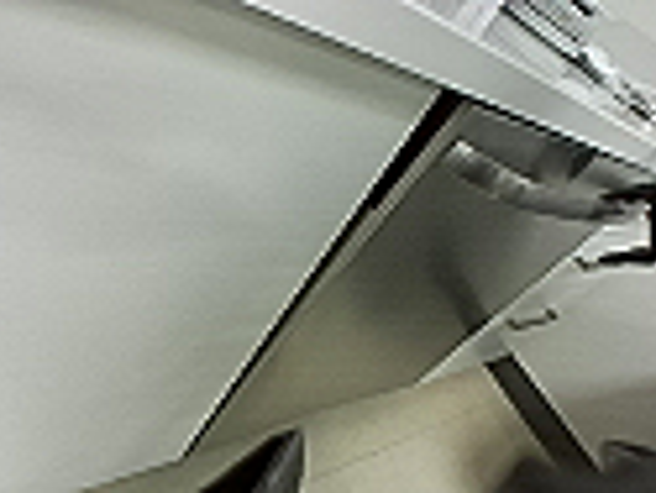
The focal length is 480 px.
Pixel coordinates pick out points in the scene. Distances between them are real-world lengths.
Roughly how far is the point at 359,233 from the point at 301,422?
0.725 metres

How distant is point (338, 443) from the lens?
111.1cm

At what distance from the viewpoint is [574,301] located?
1.400m

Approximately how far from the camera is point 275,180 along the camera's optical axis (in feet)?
1.319

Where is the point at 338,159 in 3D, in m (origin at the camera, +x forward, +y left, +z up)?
(0.414, -0.010, 0.075)

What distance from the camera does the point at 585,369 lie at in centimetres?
138.2

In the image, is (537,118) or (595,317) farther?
(595,317)

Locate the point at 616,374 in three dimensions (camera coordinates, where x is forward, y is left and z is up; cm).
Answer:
(131.8, -84.2, -37.7)

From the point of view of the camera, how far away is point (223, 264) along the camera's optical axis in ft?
1.522

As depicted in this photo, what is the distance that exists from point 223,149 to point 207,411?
20.49 inches

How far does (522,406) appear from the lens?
152.2 cm

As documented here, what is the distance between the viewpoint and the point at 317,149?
391 millimetres

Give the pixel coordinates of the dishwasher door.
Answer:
[459, 280]

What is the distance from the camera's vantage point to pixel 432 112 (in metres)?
0.426

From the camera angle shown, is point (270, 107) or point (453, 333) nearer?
point (270, 107)

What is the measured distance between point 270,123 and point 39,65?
139mm

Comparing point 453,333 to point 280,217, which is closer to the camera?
point 280,217

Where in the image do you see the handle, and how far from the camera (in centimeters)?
(522, 186), 48.1 centimeters

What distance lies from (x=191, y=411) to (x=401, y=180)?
0.485 metres
